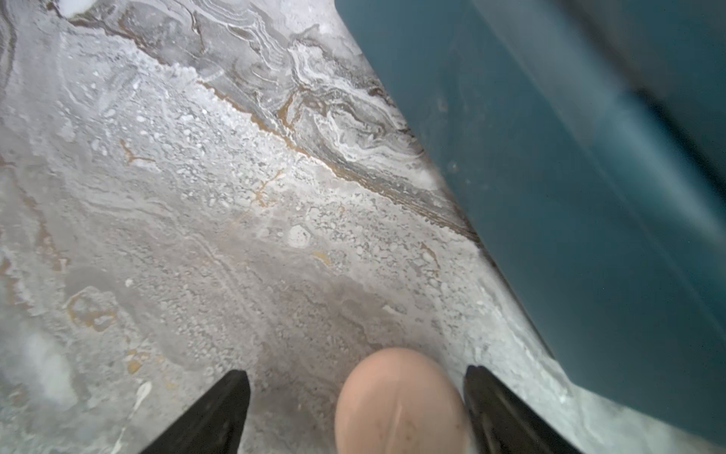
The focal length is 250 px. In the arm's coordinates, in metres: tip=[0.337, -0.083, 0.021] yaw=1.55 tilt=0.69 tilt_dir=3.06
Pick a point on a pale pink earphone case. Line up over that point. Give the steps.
Pale pink earphone case: pixel (401, 401)
Going straight down, the gripper lands at: (355, 366)
Offset right in the image ≈ 0.014 m
Offset up in the image ≈ -0.006 m
Image right, in the arm's axes = (cos(yaw), sin(yaw)) = (cos(1.55), sin(1.55)) = (0.021, 1.000)
Image up, in the arm's axes = (-sin(yaw), cos(yaw)) = (-1.000, 0.021)
Move = offset right · image right + offset up · image up = 0.014 · (0.021, 1.000) + (-0.006) · (-1.000, 0.021) = (0.006, 0.014) m
Goal = tip + move = (0.337, -0.083) + (0.006, 0.014) = (0.343, -0.069) m
Length of the move = √(0.006² + 0.014²) = 0.015 m
Lined up already (within 0.02 m)? 0.015 < 0.02, so yes
